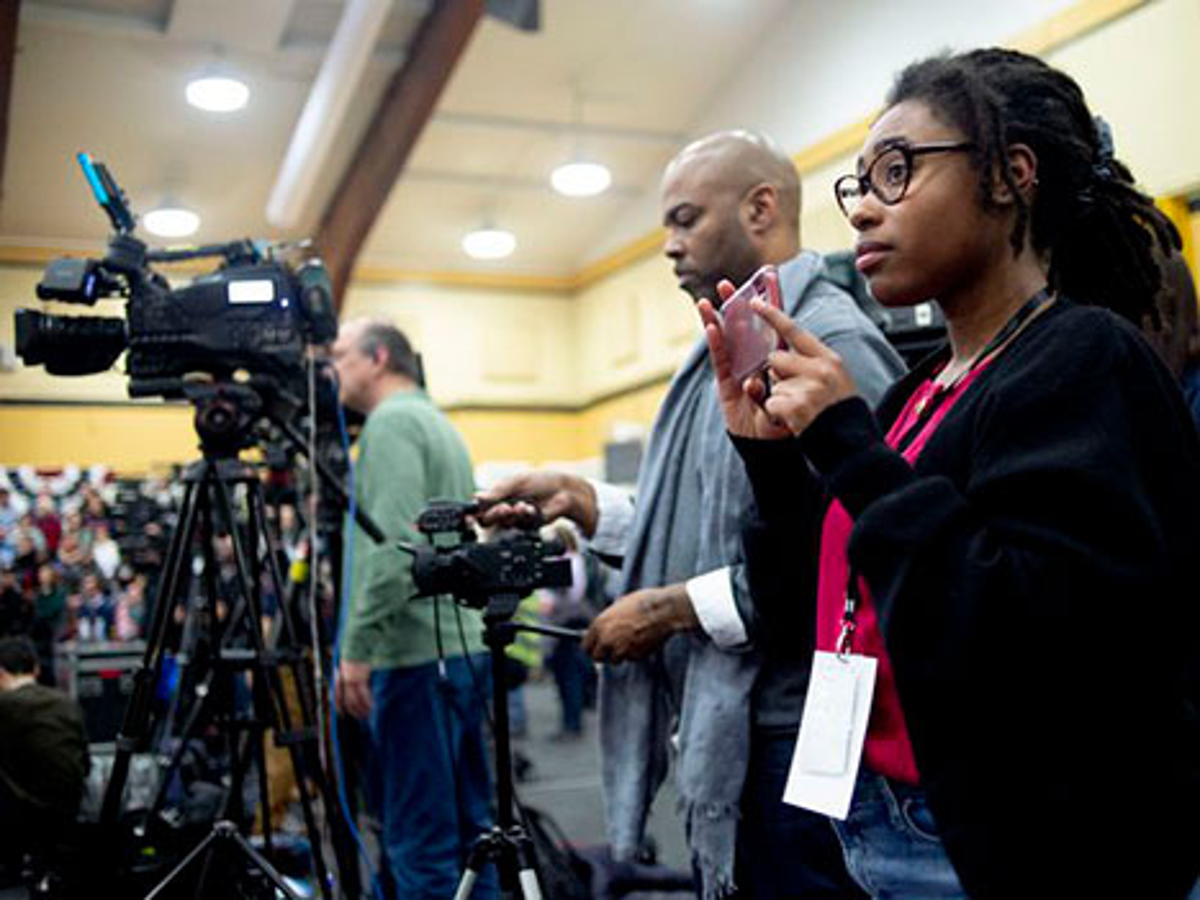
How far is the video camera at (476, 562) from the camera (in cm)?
163.4
